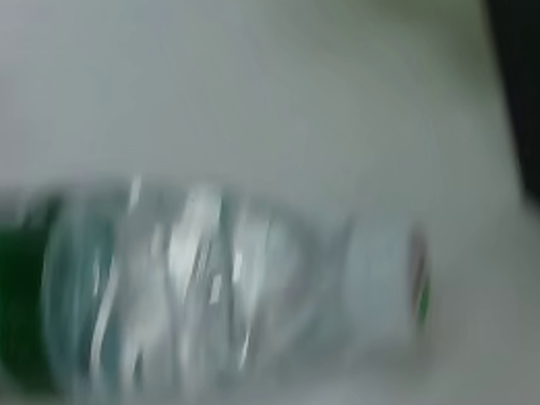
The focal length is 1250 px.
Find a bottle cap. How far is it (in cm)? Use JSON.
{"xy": [385, 267], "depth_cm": 32.9}
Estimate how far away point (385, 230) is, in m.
0.336
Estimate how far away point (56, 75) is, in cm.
46.2
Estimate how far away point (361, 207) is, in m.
0.398
